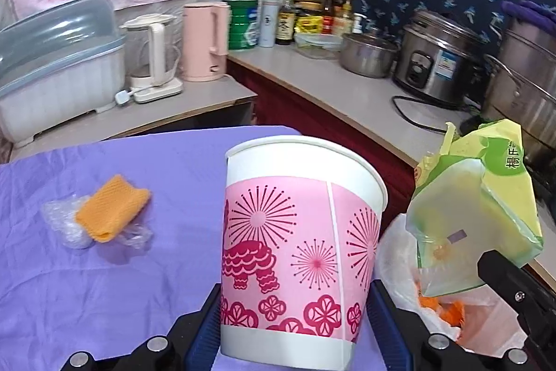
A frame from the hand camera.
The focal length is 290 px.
Query: Compared to 3 centimetres, is the pink paper cup at (307, 202) wider?
Result: yes
Query: What distance is there between the orange ribbed sponge at (118, 202) and the yellow-green bag at (472, 204)? Reply in plain English.
Result: About 37.4 centimetres apart.
Query: What's farther from the viewpoint: the orange ribbed sponge at (118, 202) or the pink paper cup at (307, 202)? Reply in plain English.
Result: The orange ribbed sponge, I'd say.
Query: Distance of the yellow-green bag at (472, 204) from the lens? Reply in plain English.
Result: It's 14.3 centimetres away.
